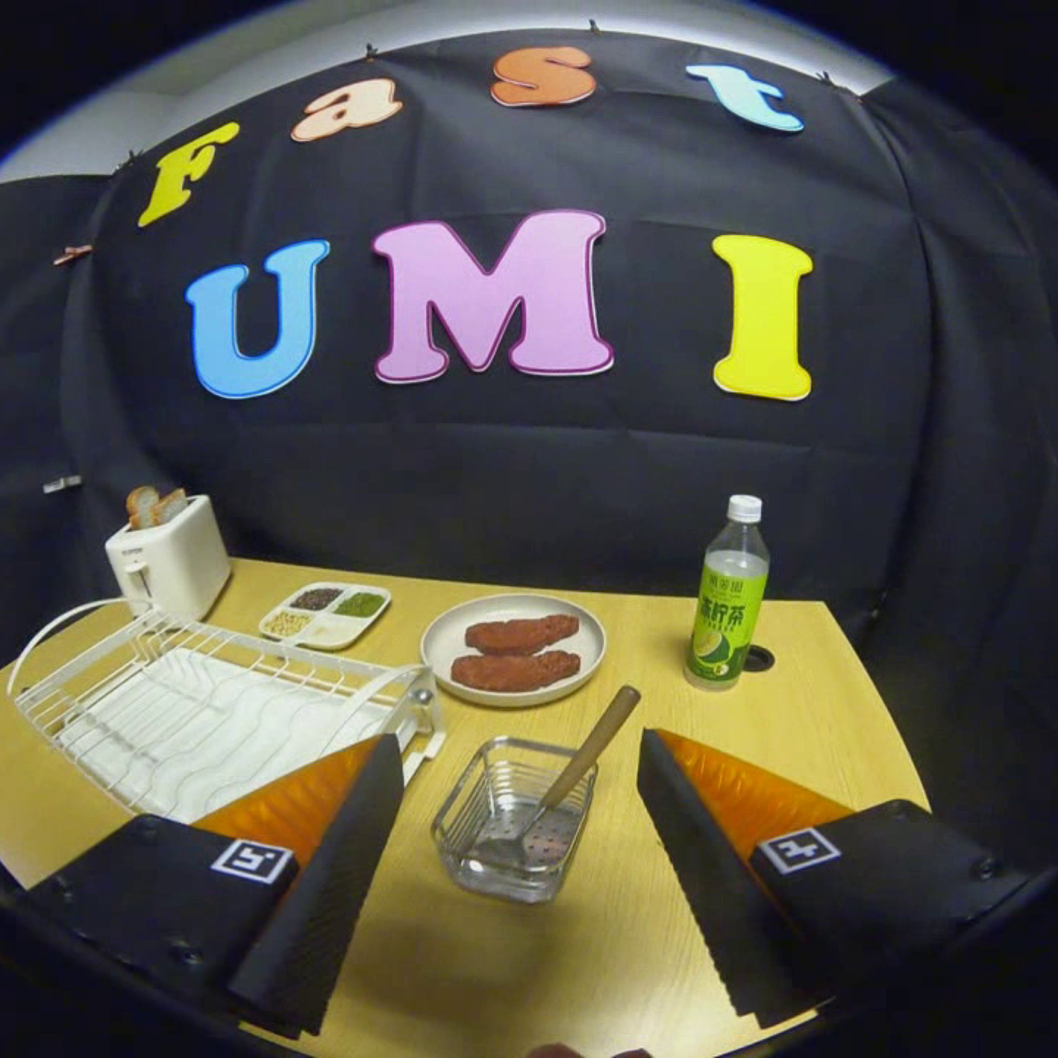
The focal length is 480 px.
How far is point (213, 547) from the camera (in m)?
0.652
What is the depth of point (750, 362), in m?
0.577
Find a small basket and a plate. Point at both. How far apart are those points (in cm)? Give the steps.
Small basket: at (510, 836), depth ≈ 26.0 cm
Plate: at (445, 645), depth ≈ 51.4 cm
Gap across the image ≈ 12.0 cm
Depth gap = 51.4 - 26.0 = 25.4 cm
Straight-line distance = √(gap across the image² + depth gap²) = √(12.0² + 25.4²) = 28.1 cm
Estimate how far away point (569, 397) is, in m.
0.633
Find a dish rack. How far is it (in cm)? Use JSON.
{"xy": [218, 706], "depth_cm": 40.6}
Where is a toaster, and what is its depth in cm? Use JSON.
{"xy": [168, 563], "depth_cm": 51.1}
